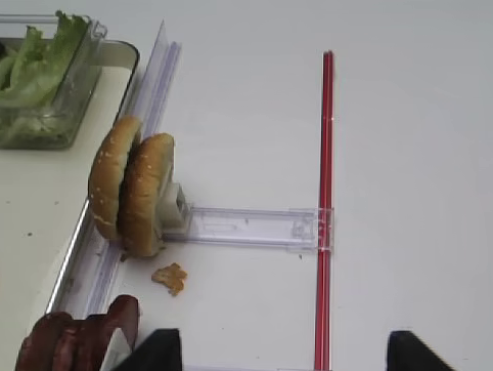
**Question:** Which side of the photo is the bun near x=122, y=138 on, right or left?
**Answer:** left

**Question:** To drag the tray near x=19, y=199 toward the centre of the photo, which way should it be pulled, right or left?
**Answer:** right

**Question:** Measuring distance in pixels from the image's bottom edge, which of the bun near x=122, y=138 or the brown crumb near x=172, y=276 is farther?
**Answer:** the bun

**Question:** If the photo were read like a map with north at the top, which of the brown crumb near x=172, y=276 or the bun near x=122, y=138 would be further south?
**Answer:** the brown crumb

